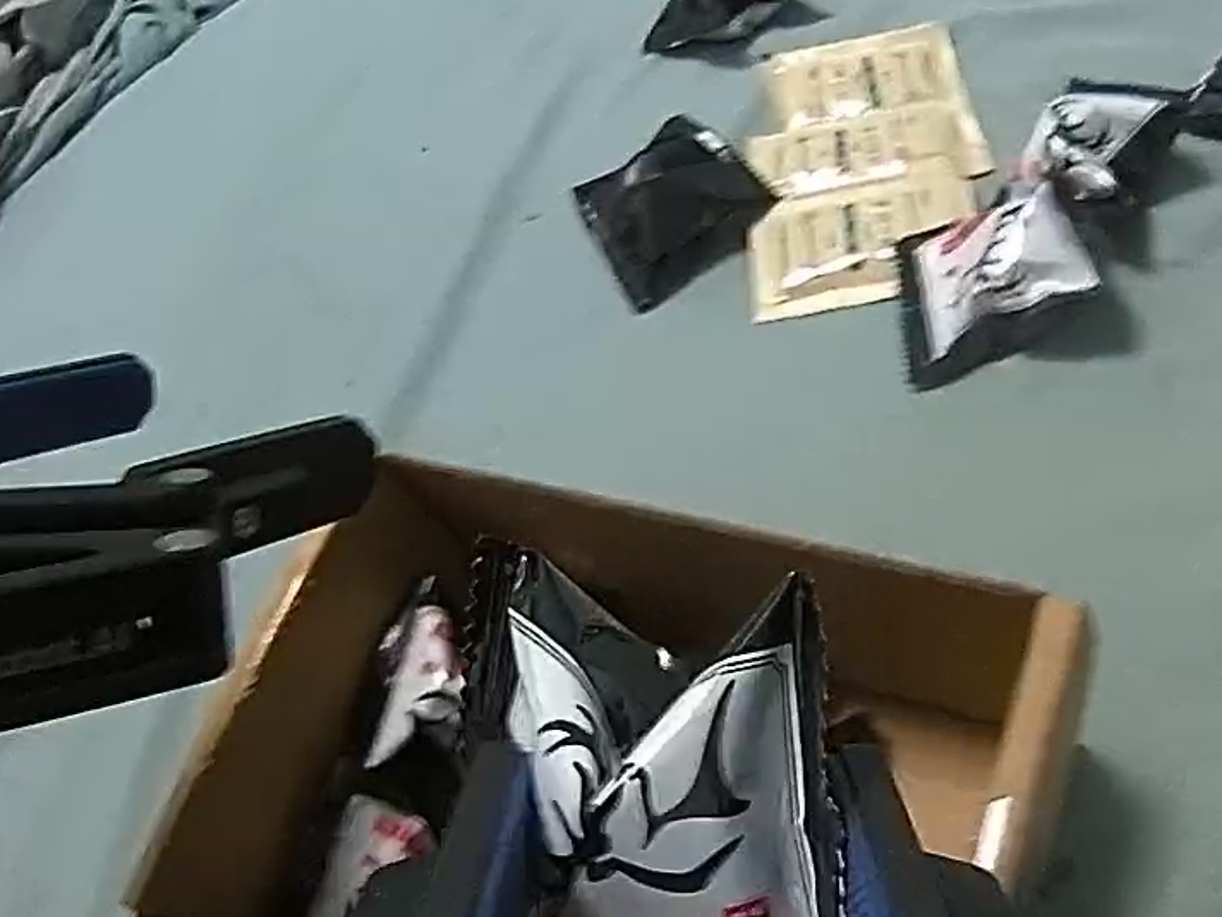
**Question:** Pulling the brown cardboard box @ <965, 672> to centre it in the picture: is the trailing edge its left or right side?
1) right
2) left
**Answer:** 1) right

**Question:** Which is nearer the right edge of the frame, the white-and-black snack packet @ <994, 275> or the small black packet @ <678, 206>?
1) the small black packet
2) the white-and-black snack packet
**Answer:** 2) the white-and-black snack packet

